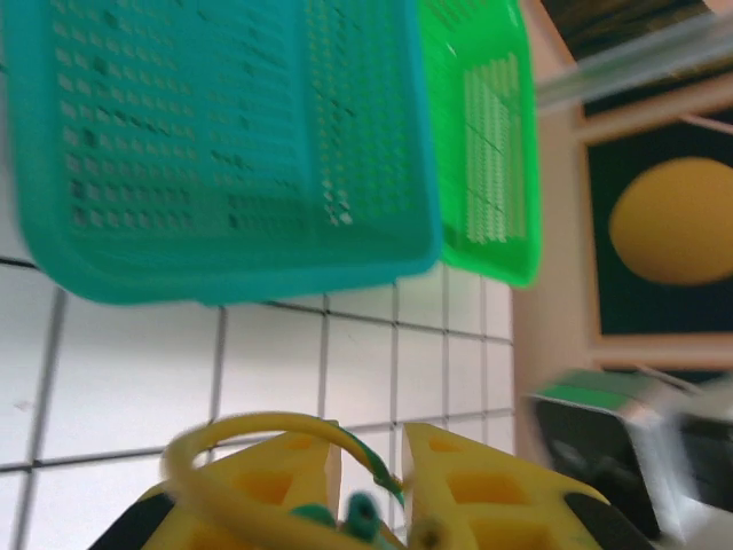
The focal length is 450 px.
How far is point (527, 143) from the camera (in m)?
0.556
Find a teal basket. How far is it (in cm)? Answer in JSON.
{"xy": [218, 151], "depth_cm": 32.1}
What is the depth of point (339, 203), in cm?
36.9
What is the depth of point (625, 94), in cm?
69.8
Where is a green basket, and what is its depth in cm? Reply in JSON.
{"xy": [474, 40], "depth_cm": 59.4}
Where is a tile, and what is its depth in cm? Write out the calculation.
Pixel: (135, 366)
Edge pixels: (56, 377), (210, 387)
Size in pixels = sqrt((210 - 56)^2 + (387 - 377)^2) = 154 px
Physical size ≈ 8.9 cm
Distance = focal length * physical size / size in pixels = 450 * 8.9 / 154 = 26.0 cm
